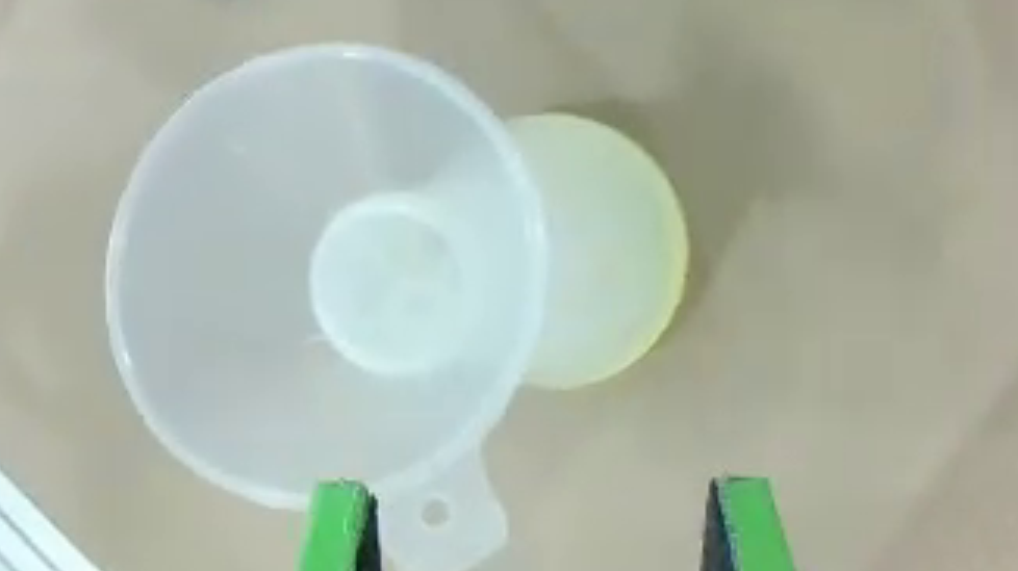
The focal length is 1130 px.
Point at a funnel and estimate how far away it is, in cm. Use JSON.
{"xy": [338, 279], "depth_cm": 28.4}
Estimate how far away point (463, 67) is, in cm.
44.7
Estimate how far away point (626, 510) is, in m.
0.437
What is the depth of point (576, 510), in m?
0.442
